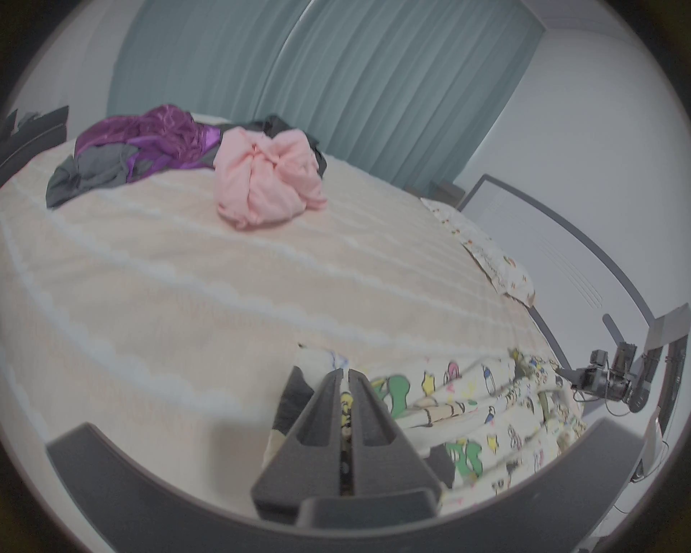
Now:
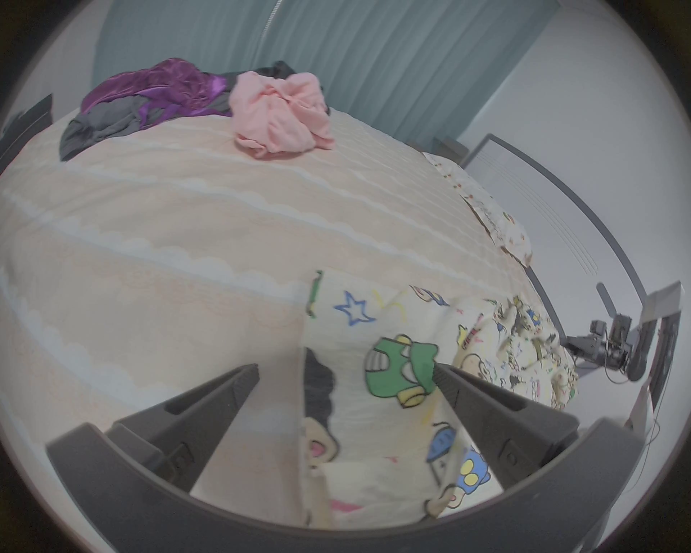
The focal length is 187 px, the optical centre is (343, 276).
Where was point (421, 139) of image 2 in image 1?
[419, 183]
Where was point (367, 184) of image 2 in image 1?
[359, 251]
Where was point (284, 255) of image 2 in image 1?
[252, 368]
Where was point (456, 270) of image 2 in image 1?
[456, 345]
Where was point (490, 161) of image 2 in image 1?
[487, 202]
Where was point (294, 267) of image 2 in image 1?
[262, 383]
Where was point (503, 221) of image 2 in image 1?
[504, 266]
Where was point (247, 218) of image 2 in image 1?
[214, 318]
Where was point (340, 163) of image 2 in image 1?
[331, 227]
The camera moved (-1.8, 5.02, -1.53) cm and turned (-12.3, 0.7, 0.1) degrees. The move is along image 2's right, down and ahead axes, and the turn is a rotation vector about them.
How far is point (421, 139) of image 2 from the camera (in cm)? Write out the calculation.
In image 1: (419, 183)
Lens distortion: too large to triangulate
Depth ≈ 128.3 cm
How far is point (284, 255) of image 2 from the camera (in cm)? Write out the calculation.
In image 1: (252, 368)
Lens distortion: too large to triangulate
Depth ≈ 13.1 cm
